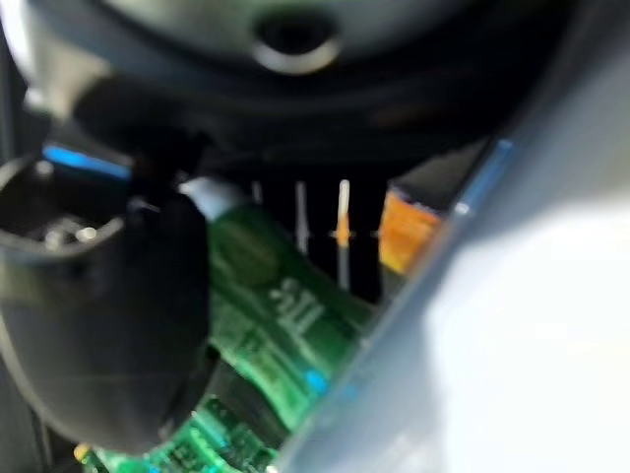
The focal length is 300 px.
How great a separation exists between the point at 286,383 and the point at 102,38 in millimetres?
75

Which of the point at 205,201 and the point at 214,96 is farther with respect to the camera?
the point at 205,201

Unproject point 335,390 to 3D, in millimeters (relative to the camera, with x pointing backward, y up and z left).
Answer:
(-68, -33, -5)

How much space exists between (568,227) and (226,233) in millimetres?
64

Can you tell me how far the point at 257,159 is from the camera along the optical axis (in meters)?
0.064

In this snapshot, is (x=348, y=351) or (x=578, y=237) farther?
(x=348, y=351)

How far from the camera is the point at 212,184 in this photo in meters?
0.075

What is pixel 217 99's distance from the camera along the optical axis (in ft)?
0.160

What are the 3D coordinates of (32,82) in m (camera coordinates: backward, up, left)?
(-0.053, 0.030, 0.051)

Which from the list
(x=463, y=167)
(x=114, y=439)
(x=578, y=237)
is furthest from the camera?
(x=463, y=167)

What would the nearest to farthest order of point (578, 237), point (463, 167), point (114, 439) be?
point (578, 237), point (114, 439), point (463, 167)

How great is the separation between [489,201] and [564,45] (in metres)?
0.028

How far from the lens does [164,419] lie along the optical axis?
66 mm

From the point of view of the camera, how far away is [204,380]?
7.2 centimetres

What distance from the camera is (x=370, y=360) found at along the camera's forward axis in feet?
0.205

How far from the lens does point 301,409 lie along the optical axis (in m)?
0.074

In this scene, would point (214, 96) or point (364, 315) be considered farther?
point (364, 315)

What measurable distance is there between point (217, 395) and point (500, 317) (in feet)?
0.259

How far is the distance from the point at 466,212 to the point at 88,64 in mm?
70

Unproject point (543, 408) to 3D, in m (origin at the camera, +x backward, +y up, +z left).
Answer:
(-0.036, -0.020, -0.028)

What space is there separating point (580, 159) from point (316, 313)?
0.058 m

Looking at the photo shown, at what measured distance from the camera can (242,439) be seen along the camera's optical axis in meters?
0.090

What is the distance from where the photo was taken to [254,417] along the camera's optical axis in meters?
0.089
